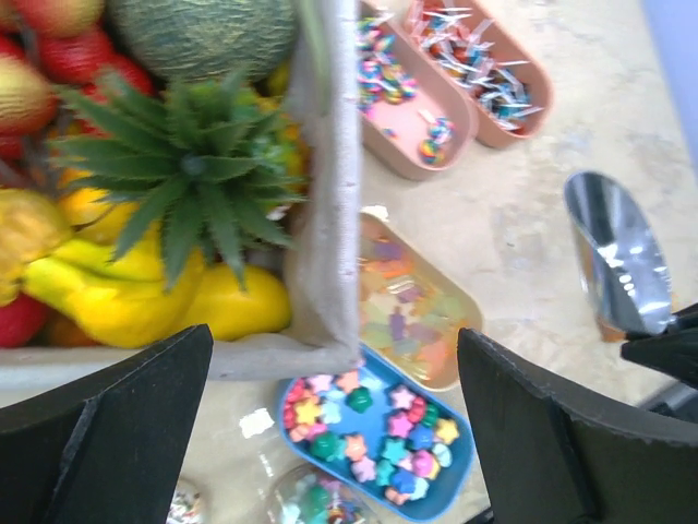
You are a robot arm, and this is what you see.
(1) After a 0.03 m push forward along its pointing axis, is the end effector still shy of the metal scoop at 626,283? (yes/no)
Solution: Yes.
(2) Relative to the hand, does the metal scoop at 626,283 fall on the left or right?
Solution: Right.
